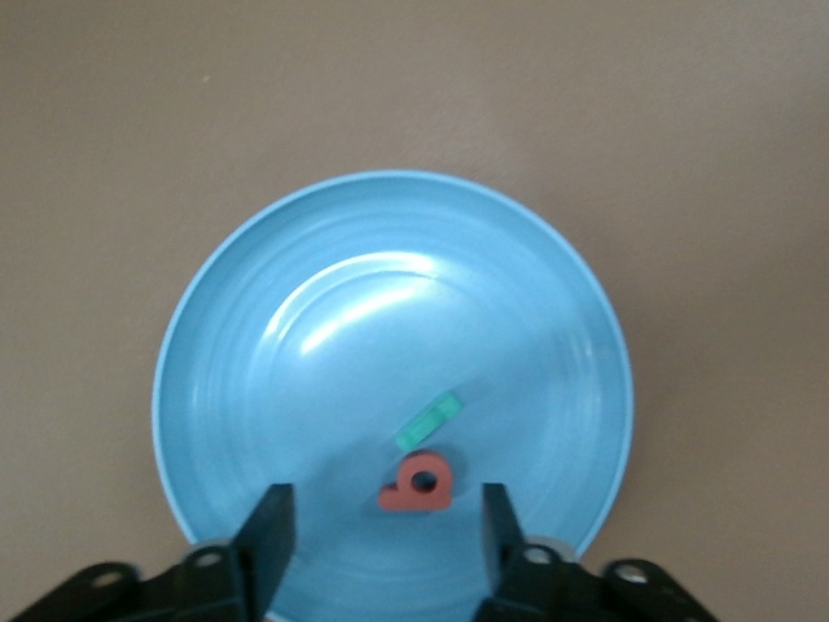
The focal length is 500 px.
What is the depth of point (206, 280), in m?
0.206
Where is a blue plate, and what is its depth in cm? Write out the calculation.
Position in the image: (259, 323)
Opposite edges: (153, 397), (632, 397)
Apparent size = 632 - 153 = 479 px
Real size ≈ 19.8 cm
Distance from the camera = focal length × real size / apparent size = 500 × 19.8 / 479 = 20.7 cm
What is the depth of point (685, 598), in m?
0.097
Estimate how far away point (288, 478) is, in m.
0.224
